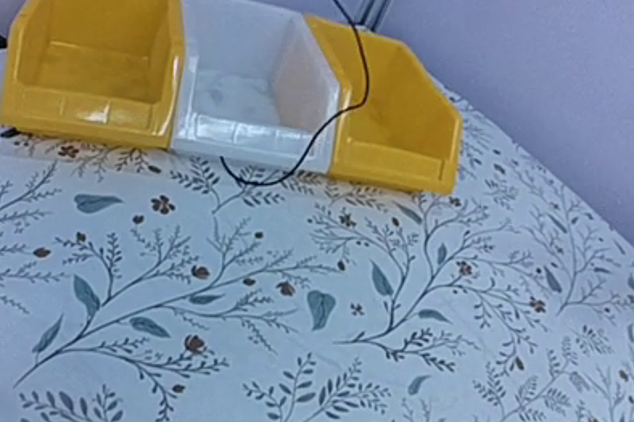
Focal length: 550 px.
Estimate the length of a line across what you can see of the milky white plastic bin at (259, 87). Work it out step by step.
Physical size ≈ 11.6 cm
Edges: (184, 69), (338, 94)
Size in pixels = √((338 - 184)² + (94 - 69)²) = 156 px
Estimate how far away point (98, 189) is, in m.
0.35
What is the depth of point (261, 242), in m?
0.37
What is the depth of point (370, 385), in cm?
31.0
